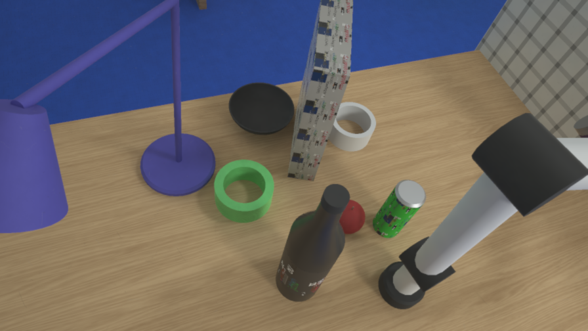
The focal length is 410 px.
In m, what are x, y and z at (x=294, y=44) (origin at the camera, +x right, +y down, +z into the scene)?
(0.006, -0.709, 2.396)

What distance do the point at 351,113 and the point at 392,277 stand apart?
369 millimetres

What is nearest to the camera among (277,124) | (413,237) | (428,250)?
(428,250)

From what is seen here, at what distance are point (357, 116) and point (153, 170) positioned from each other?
44.0 centimetres

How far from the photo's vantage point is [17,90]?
76.57 inches

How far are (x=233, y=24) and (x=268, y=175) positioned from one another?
1.890 meters

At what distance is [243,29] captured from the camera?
94.57 inches

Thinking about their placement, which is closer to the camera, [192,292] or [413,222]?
[192,292]

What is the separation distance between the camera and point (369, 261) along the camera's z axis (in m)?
0.742

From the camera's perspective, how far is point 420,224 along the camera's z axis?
2.620 feet

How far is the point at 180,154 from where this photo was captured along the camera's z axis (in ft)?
2.508

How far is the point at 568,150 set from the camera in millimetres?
315

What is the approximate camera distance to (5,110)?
0.316 metres

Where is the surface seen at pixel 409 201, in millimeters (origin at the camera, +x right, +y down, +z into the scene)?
(187, 59, 663)

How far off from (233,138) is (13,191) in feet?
1.780

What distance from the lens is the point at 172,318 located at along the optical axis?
25.33 inches

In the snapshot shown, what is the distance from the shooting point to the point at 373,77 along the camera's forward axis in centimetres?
100.6

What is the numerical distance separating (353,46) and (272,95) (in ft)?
5.595

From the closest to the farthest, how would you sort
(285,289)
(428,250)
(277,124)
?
(428,250), (285,289), (277,124)

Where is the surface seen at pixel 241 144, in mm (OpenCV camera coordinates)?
(-109, -44, 843)

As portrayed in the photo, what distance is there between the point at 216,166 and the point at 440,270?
45.2 centimetres

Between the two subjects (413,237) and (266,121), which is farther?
(266,121)

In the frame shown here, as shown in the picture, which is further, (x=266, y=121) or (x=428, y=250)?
(x=266, y=121)
